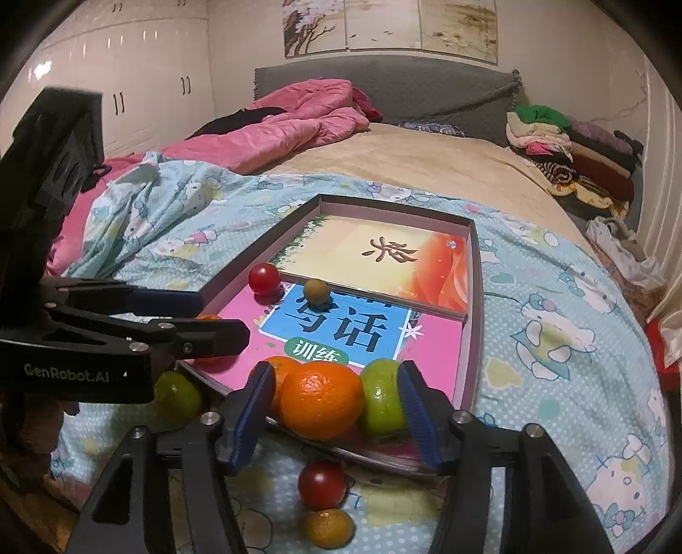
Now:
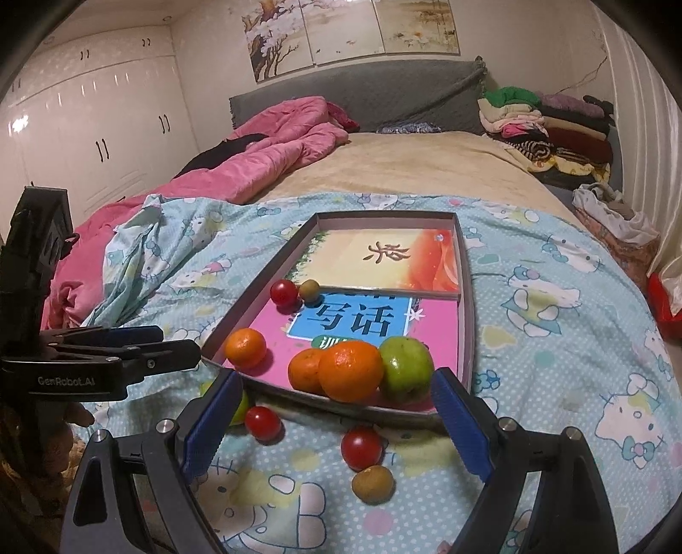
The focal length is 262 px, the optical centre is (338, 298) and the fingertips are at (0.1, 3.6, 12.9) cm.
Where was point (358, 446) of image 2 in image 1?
[319, 483]
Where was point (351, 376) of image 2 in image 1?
[319, 412]
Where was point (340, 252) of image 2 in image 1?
[338, 241]
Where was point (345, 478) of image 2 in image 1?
[297, 513]
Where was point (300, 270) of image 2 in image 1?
[288, 255]
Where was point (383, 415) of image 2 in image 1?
[353, 458]
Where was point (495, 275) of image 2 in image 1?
[508, 299]
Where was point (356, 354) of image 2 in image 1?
[330, 384]
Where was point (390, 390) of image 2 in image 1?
[367, 430]
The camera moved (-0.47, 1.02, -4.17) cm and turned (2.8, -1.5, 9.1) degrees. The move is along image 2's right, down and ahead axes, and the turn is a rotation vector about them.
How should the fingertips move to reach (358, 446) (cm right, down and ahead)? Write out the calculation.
In image 1: (319, 483)
Lens distortion: too large to triangulate
Depth by eye: about 15.4 cm
Right of the camera: about 1.4 cm
Down from the camera: about 9.8 cm
Offset = (right, down, depth) - fingertips = (1.4, 9.8, 15.4) - (0.1, 3.6, 12.9) = (1.3, 6.2, 2.5) cm
Between the fingers? no
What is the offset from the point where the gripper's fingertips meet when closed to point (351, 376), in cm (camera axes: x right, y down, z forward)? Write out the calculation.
In image 1: (319, 412)
Lens distortion: too large to triangulate
Depth by eye: about 14.5 cm
Right of the camera = (x - centre x) * depth / focal length = (351 - 338) * 14.5 / 262 = 0.7 cm
Down from the camera = (y - centre y) * depth / focal length = (376 - 298) * 14.5 / 262 = 4.3 cm
Offset = (right, down, depth) - fingertips = (0.7, 4.3, 14.5) - (0.1, 3.6, 12.9) = (0.6, 0.7, 1.6) cm
Between the fingers? maybe
